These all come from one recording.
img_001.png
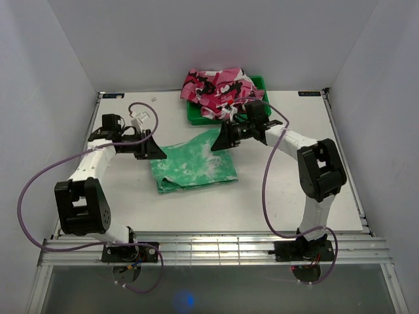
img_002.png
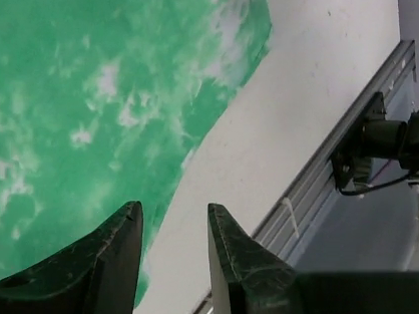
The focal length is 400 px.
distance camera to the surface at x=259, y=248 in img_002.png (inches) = 3.9
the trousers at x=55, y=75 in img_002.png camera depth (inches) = 8.5
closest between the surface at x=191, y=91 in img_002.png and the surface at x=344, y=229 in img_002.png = surface at x=191, y=91 in img_002.png
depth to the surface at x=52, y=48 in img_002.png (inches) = 8.4
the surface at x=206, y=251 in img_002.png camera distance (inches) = 15.4
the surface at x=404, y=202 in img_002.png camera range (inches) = 36.8
